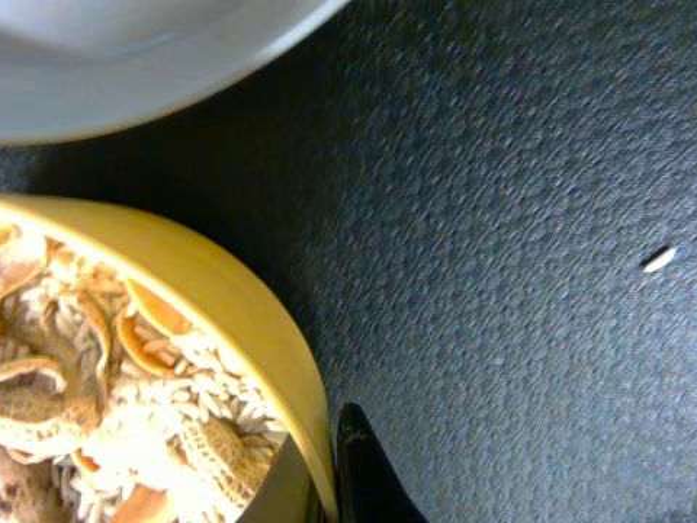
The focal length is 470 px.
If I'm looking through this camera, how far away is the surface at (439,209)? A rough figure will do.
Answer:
About 10 centimetres.
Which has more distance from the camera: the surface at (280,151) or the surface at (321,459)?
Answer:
The surface at (280,151).
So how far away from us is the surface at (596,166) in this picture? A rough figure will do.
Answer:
About 9 centimetres.
